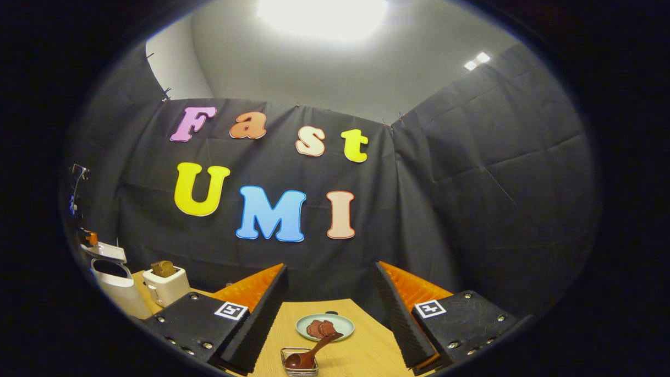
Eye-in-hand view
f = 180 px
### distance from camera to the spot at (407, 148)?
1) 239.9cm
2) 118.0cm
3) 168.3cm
2) 118.0cm

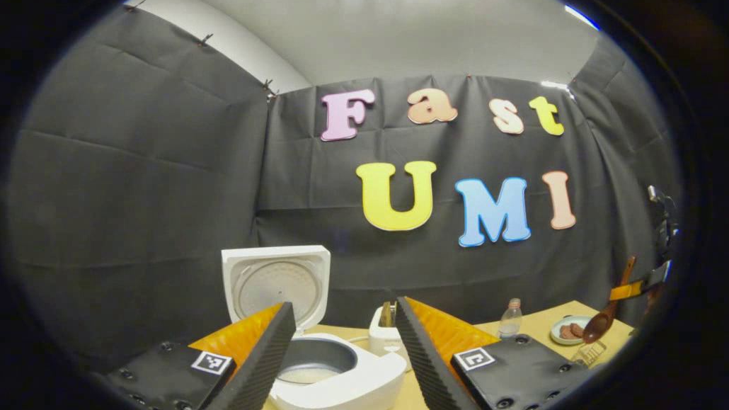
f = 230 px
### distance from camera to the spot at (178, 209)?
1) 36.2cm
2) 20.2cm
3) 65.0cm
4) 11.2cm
3) 65.0cm

